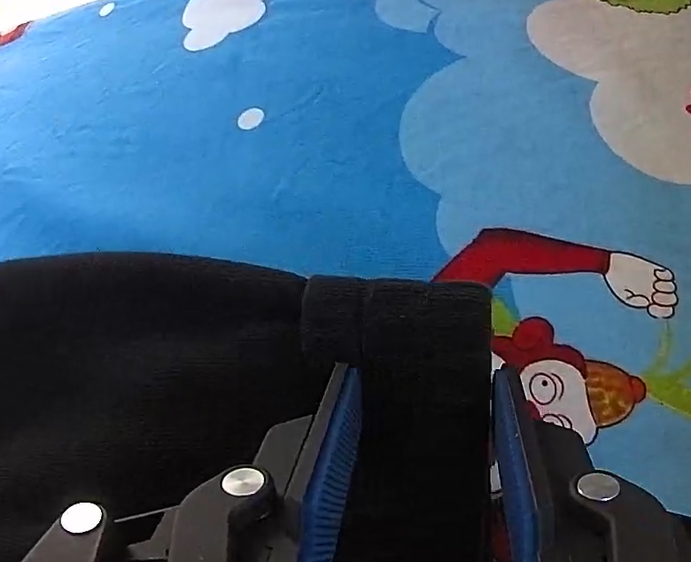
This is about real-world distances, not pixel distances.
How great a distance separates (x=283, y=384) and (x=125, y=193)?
0.442ft

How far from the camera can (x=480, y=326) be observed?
13.2 centimetres

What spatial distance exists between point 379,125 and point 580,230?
0.089m

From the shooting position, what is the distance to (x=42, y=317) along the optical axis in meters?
0.158

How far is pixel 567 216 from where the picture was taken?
0.173m

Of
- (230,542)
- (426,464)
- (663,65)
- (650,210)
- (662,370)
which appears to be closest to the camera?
(230,542)

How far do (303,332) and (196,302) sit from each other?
1.42 inches

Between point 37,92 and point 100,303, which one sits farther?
point 37,92

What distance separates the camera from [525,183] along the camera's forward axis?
0.183 metres

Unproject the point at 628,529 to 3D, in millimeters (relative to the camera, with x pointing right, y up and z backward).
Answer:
(37, -35, -63)

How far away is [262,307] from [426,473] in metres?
0.065

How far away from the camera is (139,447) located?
0.448 feet

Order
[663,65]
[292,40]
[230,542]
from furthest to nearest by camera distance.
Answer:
[292,40] > [663,65] > [230,542]

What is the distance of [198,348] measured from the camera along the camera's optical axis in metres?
0.149

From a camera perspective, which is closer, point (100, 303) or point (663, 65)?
point (100, 303)

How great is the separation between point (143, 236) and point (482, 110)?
145 mm

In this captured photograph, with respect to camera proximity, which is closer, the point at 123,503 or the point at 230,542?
the point at 230,542

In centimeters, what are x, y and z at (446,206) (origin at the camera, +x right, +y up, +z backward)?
(3.5, 2.6, -18.6)

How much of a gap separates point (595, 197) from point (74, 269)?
17.8 cm

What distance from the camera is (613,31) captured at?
0.688 ft

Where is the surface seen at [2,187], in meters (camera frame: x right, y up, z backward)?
(-0.193, 0.047, -0.256)

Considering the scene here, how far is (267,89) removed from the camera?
23.7 cm

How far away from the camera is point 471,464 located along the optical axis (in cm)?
11.8
